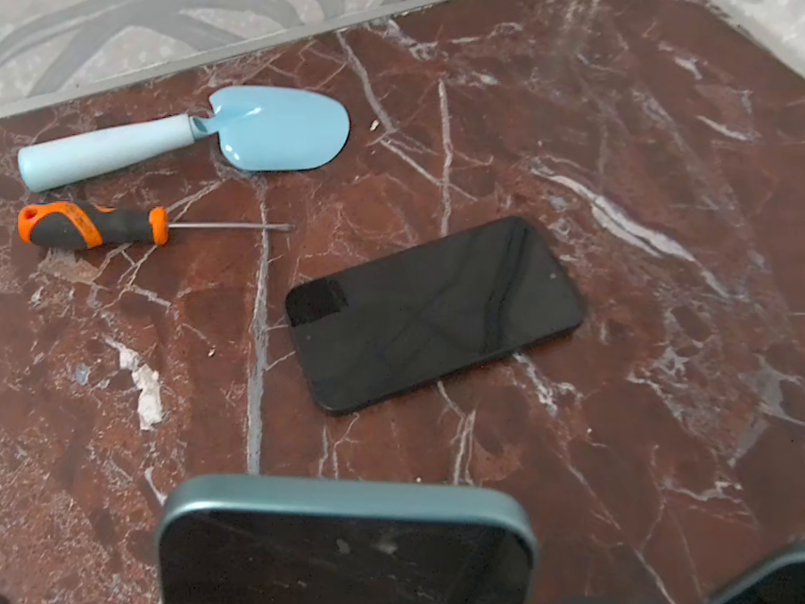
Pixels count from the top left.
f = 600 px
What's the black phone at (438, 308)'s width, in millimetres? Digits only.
69
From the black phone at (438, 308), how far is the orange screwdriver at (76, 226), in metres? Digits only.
0.20
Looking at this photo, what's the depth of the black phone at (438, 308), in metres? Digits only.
0.31
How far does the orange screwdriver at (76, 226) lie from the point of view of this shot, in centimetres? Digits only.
33
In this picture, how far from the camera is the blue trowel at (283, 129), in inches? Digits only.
15
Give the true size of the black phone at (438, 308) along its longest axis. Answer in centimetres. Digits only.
15
